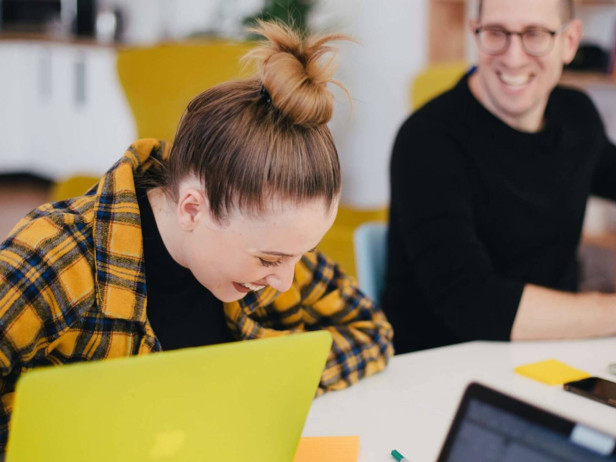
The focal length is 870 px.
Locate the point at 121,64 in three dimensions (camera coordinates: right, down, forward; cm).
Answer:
(-74, -66, 347)

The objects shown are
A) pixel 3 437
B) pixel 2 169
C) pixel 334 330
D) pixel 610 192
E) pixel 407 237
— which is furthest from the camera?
pixel 2 169

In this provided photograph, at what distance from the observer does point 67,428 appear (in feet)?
2.38

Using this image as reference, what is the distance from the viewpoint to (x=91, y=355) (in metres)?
1.08

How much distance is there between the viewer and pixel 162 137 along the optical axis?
332 cm

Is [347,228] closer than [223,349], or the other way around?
[223,349]

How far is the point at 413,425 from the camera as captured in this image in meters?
1.11

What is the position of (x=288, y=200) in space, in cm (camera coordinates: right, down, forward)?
(-2, -4, 102)

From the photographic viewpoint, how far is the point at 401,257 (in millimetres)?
1712

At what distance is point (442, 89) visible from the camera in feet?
10.3

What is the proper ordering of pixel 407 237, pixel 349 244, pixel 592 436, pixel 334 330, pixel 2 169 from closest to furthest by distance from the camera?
pixel 592 436 < pixel 334 330 < pixel 407 237 < pixel 349 244 < pixel 2 169

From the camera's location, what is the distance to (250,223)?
1025 mm

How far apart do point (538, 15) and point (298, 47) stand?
0.79 metres

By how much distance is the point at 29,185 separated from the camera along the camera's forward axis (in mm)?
6304

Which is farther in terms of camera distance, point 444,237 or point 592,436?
point 444,237

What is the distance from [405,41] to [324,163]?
3305 mm

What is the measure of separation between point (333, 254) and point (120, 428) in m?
2.17

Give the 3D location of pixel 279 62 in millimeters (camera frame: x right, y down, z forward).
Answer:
(-33, -195, 1012)

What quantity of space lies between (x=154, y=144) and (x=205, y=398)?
52 centimetres

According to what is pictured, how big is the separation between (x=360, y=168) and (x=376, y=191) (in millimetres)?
142

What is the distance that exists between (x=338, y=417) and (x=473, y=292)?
0.44 m

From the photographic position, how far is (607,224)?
3.55m

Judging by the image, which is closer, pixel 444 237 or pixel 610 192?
pixel 444 237
